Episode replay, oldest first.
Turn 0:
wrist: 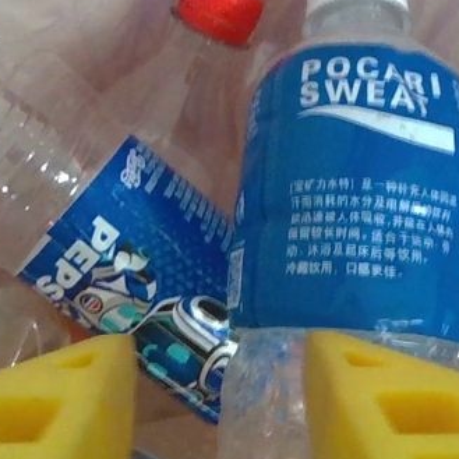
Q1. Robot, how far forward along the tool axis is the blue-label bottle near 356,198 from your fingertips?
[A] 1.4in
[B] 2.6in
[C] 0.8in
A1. A

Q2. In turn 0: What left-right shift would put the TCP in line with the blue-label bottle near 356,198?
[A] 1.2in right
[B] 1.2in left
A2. A

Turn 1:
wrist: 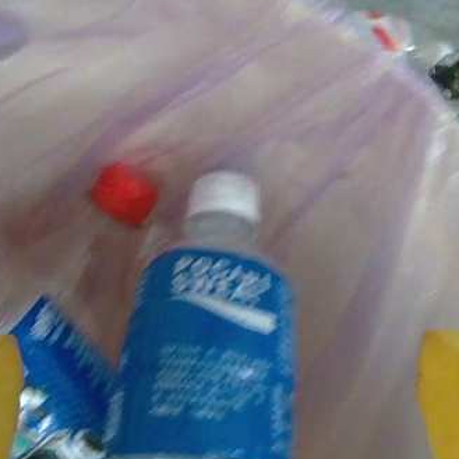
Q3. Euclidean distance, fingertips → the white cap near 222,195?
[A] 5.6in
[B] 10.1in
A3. A

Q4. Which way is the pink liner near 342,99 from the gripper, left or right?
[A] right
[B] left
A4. A

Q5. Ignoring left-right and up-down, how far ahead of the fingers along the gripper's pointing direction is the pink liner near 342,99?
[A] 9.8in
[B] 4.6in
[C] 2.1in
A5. B

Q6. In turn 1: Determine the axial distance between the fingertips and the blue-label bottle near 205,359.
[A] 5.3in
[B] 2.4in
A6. B

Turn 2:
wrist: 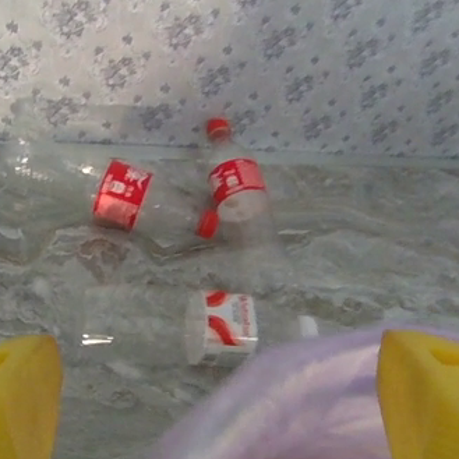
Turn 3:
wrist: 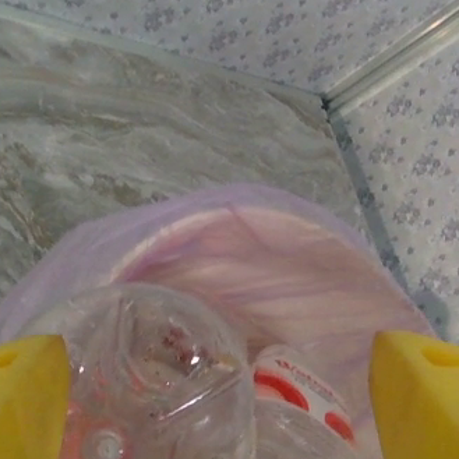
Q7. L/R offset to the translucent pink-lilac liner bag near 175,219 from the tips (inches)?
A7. 0.7in left

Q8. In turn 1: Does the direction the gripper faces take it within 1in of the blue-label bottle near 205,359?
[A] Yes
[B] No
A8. B

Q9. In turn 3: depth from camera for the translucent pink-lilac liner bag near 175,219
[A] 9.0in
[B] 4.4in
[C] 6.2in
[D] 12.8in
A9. A

